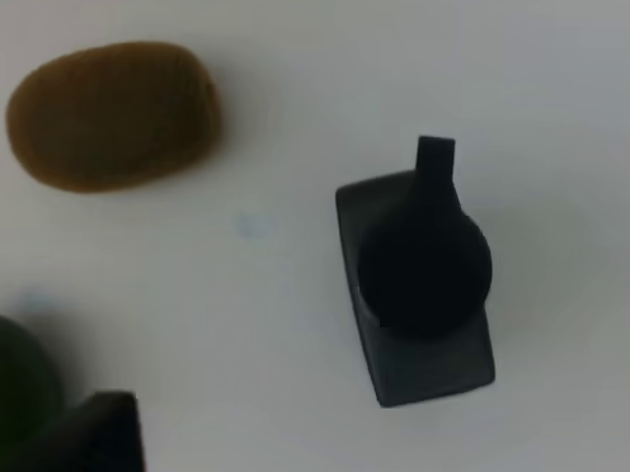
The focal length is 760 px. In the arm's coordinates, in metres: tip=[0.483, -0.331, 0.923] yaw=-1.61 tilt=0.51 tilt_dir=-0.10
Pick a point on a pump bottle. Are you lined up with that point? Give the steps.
Pump bottle: pixel (412, 289)
Going straight down, the gripper lands at: (385, 382)
Error right in the picture ≈ 0.006 m
Error up in the picture ≈ 0.024 m
Picture right, in the arm's axes = (cos(yaw), sin(yaw)) = (cos(-1.61), sin(-1.61)) = (-0.039, -0.999)
Picture up, in the arm's axes = (-sin(yaw), cos(yaw)) = (0.999, -0.039)
Move = error right · picture right + error up · picture up = 0.006 · (-0.039, -0.999) + 0.024 · (0.999, -0.039) = (0.024, -0.007) m
Goal = tip + move = (0.483, -0.331) + (0.024, -0.007) = (0.507, -0.338) m
Length of the move = √(0.024² + (-0.007)²) = 0.025 m
Lined up (within 0.02 m)? 0.025 ≥ 0.02, so no
